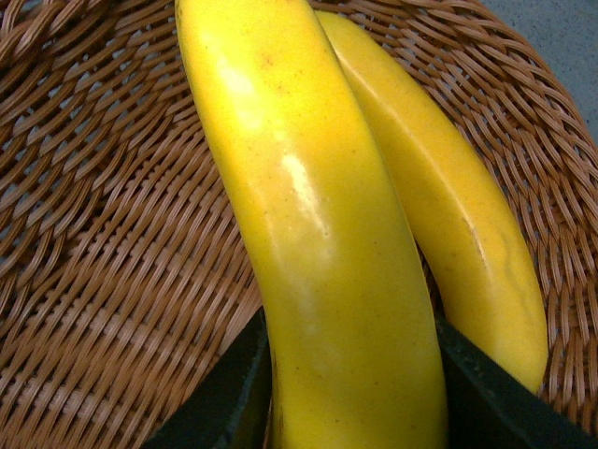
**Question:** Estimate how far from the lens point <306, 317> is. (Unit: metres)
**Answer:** 0.070 m

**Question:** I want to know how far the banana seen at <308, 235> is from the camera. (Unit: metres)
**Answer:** 0.070 m

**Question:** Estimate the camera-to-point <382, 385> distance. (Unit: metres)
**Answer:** 0.069 m

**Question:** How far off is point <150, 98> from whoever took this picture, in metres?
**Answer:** 0.162 m

